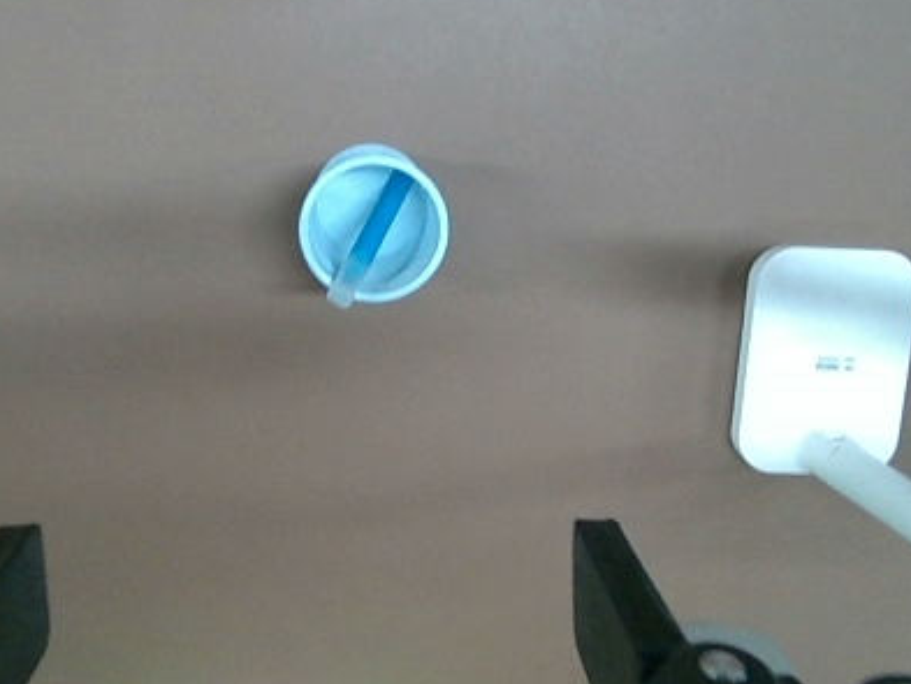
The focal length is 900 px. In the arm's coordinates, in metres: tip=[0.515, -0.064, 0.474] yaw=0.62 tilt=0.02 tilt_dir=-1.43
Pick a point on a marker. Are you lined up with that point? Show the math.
Marker: pixel (374, 230)
Spot straight below the gripper: (354, 203)
Error right in the picture ~ 0.013 m
Error up in the picture ~ -0.012 m
Picture right, in the arm's axes = (cos(yaw), sin(yaw)) = (cos(0.62), sin(0.62)) = (0.814, 0.581)
Picture up, in the arm's axes = (-sin(yaw), cos(yaw)) = (-0.581, 0.814)
Move = error right * picture right + error up * picture up = 0.013 * (0.814, 0.581) + (-0.012) * (-0.581, 0.814) = (0.018, -0.002) m
Goal = tip + move = (0.515, -0.064) + (0.018, -0.002) = (0.533, -0.066) m
Distance to move = sqrt(0.018**2 + (-0.002)**2) = 0.018 m
Lined up (within 0.02 m)? 0.018 < 0.02, so yes
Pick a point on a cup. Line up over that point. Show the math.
Cup: pixel (411, 258)
Spot straight below the gripper: (354, 203)
Error right in the picture ~ 0.038 m
Error up in the picture ~ -0.032 m
Picture right, in the arm's axes = (cos(yaw), sin(yaw)) = (cos(0.62), sin(0.62)) = (0.814, 0.581)
Picture up, in the arm's axes = (-sin(yaw), cos(yaw)) = (-0.581, 0.814)
Move = error right * picture right + error up * picture up = 0.038 * (0.814, 0.581) + (-0.032) * (-0.581, 0.814) = (0.050, -0.004) m
Goal = tip + move = (0.515, -0.064) + (0.050, -0.004) = (0.565, -0.068) m
Distance to move = sqrt(0.050**2 + (-0.004)**2) = 0.050 m
Lined up before the move (within 0.02 m)? 0.050 >= 0.02, so no
